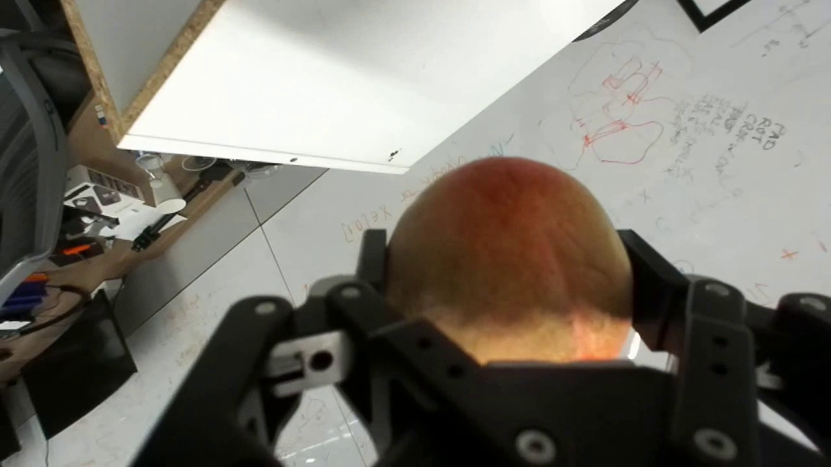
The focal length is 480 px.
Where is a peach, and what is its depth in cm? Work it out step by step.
Pixel: (509, 240)
Edge pixels: (388, 261), (628, 257)
Span in pixels = √((628 − 388)² + (261 − 257)²) = 240 px
Physical span ≈ 7.2 cm
Distance from the camera = focal length × physical span / span in pixels = 480 × 7.2 / 240 = 14.4 cm
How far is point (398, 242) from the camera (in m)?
0.146
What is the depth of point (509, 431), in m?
0.068
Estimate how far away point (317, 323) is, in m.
0.114
